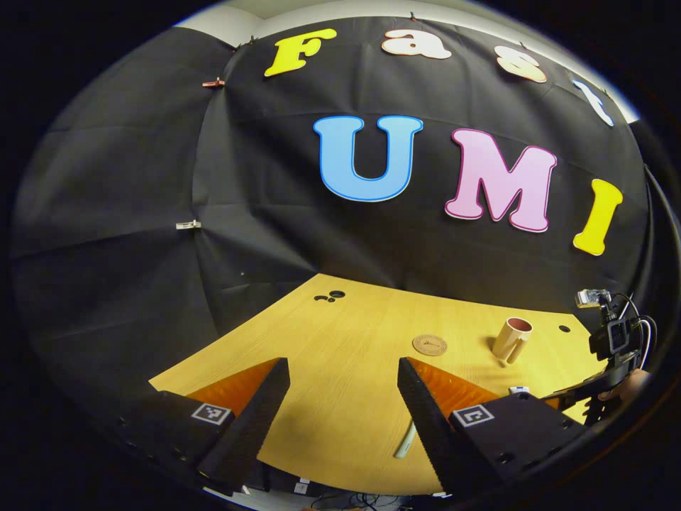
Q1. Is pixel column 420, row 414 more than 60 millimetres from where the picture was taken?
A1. yes

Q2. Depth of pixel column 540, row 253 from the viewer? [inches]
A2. The camera is 20.7 inches from pixel column 540, row 253.

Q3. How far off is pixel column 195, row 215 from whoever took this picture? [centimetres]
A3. I'd estimate 63.4 centimetres.

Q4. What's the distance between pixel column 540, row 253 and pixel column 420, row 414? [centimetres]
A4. It comes to 75.9 centimetres.

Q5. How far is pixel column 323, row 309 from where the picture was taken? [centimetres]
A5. I'd estimate 62.2 centimetres.

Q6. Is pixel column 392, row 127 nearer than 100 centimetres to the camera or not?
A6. yes

